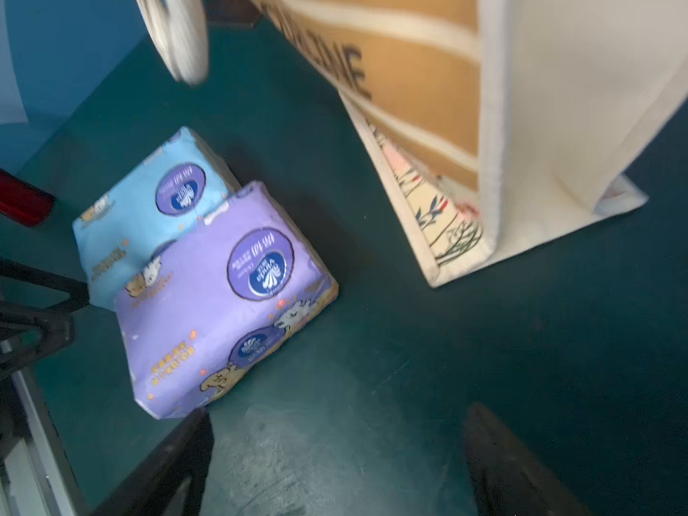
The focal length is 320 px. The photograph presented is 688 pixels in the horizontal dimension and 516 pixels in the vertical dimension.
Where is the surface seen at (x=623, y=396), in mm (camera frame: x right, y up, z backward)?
(152, -70, -184)

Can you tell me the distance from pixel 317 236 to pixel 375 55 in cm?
14.5

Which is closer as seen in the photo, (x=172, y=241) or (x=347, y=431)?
(x=347, y=431)

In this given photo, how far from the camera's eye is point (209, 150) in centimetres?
29.1

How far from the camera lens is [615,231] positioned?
0.712 feet

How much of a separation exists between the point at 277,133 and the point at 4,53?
44.5 centimetres

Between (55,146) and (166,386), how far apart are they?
497 mm

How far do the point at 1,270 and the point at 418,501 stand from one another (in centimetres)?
31.2

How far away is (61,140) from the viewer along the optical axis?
471 millimetres

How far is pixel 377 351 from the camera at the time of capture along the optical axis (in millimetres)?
226

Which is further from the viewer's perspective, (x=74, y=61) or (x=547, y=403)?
(x=74, y=61)

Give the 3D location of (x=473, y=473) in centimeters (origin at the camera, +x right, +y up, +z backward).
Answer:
(3.6, -5.7, -9.3)

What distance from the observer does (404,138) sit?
0.194 meters

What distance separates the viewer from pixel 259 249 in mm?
209

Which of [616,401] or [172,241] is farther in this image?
[172,241]

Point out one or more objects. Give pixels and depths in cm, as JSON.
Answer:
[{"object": "purple pack", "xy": [208, 313], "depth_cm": 20.0}]

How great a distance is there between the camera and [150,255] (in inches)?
9.55

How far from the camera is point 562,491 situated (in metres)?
0.067
